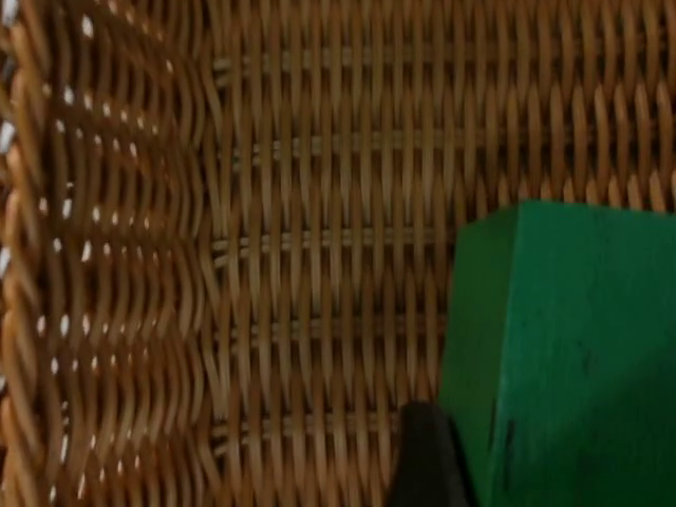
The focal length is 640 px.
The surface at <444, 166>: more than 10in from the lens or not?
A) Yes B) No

B

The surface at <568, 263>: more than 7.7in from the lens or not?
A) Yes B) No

B

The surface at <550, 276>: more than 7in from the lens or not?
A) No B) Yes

A

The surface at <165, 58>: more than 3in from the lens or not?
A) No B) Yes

B

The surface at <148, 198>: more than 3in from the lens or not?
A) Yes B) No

A

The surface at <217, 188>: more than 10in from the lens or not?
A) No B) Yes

A

